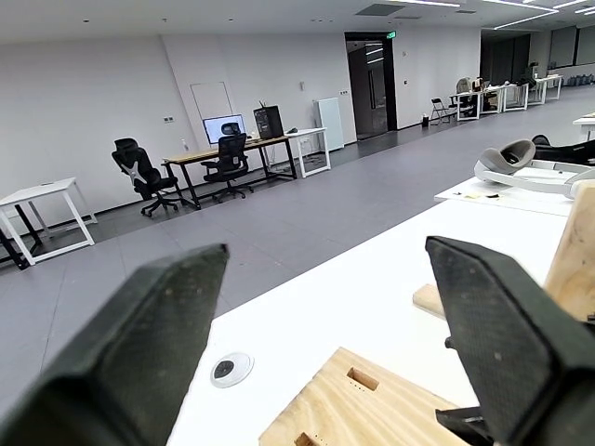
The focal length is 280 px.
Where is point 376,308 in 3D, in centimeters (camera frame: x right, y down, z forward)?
(9.8, 9.8, 39.7)

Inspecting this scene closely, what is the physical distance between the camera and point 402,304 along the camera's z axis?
1.295 ft

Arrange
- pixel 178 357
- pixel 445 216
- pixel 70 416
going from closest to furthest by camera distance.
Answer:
1. pixel 70 416
2. pixel 178 357
3. pixel 445 216

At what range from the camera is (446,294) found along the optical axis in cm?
8.5

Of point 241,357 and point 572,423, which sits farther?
point 241,357

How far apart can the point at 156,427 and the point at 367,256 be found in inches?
18.86

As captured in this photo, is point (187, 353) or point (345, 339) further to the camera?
point (345, 339)

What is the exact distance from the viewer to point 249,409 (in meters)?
0.288

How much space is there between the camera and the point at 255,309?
0.423m

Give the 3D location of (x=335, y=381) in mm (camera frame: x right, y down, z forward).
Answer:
(25, 127, 250)

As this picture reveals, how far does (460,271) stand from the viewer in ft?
0.251

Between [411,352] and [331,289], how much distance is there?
0.158 m

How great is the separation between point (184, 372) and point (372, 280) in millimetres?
408

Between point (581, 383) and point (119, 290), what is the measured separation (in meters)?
0.089

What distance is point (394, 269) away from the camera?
0.475 m

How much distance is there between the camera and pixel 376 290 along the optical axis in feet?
1.415

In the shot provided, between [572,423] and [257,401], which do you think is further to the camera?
[257,401]

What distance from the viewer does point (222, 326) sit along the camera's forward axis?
40.2cm

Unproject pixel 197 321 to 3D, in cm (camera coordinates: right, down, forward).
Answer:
(-3.0, 2.3, 7.8)

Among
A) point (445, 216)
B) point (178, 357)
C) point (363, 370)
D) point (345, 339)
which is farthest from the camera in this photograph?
point (445, 216)

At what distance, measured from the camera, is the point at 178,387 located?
6.8 centimetres

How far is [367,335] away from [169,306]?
0.324 meters

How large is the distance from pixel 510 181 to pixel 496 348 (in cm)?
79.7
